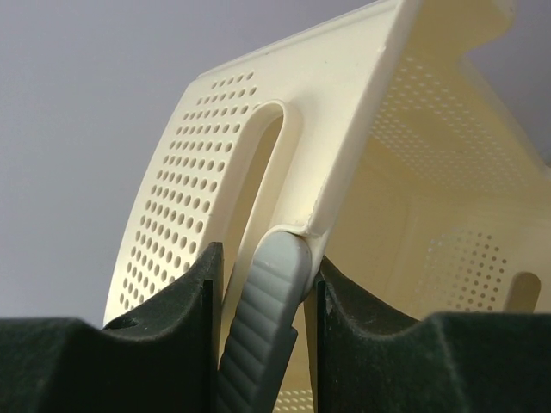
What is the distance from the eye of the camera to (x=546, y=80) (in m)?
0.424

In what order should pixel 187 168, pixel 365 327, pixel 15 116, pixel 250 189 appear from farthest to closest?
pixel 15 116 → pixel 187 168 → pixel 250 189 → pixel 365 327

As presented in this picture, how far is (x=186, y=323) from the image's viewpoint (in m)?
0.075

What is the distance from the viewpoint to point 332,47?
144mm

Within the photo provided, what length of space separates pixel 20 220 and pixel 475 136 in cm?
62.2

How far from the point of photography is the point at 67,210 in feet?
1.806

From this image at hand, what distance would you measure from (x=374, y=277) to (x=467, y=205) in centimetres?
10.4

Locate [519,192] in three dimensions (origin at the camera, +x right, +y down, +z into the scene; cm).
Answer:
(19.6, -1.1, 29.8)

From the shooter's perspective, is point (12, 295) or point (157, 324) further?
point (12, 295)

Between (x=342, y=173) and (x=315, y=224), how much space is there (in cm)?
1.9

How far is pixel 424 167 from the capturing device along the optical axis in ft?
0.987

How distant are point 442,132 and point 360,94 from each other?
17.1 cm

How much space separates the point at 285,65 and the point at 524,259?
0.274 meters

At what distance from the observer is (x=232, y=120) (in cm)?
18.8

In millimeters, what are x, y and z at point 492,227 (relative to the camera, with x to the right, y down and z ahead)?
(187, 18, 321)

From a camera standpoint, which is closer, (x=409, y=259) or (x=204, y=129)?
(x=204, y=129)

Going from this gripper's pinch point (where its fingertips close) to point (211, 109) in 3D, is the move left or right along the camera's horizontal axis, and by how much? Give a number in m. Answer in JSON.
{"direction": "left", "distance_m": 0.034}

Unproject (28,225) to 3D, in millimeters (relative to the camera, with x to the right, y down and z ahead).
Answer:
(-388, 30, 574)

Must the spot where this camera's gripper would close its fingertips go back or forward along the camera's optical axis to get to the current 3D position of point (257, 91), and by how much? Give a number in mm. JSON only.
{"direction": "forward", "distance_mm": 31}

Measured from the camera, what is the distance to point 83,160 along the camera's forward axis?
487 millimetres

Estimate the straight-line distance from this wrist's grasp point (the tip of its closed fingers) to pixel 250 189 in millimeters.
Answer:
32

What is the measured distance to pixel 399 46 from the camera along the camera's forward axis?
122 mm

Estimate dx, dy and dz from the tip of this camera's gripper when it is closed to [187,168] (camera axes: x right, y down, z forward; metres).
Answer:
(-0.046, -0.039, 0.056)

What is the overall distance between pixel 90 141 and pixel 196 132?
0.315 metres

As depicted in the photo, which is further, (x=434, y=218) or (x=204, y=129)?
(x=434, y=218)

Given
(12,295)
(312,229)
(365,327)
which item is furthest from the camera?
(12,295)

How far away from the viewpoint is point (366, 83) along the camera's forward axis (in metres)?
0.119
